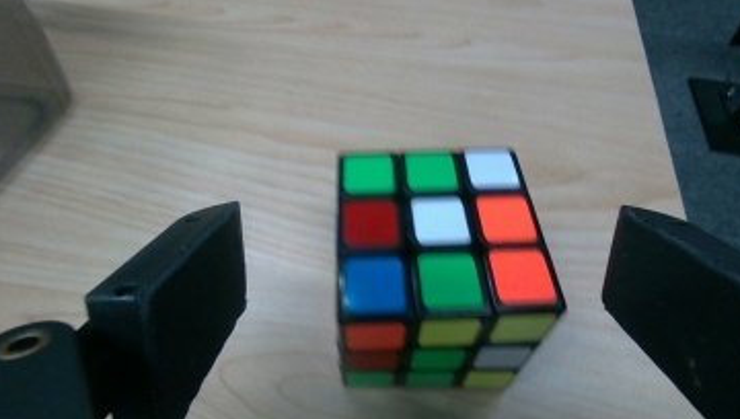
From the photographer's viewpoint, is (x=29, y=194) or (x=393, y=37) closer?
(x=29, y=194)

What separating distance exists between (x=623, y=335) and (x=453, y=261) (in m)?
0.089

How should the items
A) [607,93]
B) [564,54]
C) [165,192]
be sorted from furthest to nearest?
1. [564,54]
2. [607,93]
3. [165,192]

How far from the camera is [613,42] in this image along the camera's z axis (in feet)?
0.906

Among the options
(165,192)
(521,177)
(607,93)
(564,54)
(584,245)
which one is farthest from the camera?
(564,54)

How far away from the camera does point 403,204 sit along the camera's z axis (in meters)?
0.125

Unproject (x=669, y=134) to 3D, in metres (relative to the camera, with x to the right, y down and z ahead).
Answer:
(0.758, -0.190, 1.106)

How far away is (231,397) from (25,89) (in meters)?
0.177

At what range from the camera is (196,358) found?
7.2 cm

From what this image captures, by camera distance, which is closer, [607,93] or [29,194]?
[29,194]

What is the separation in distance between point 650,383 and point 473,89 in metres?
0.164

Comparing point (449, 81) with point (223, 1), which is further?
point (223, 1)

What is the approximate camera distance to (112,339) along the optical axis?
6.2 cm

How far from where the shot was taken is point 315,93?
24.6 cm

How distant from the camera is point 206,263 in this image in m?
0.075

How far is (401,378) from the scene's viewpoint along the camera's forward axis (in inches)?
5.55

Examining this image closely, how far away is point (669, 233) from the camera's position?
2.88 inches

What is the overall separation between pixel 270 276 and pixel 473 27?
212mm

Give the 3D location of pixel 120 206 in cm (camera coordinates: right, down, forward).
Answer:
(-11.0, -0.1, 19.9)

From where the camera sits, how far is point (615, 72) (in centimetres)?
25.6

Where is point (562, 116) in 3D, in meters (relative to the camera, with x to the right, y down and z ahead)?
(0.101, -0.049, 0.233)

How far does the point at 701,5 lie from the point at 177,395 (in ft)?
6.585
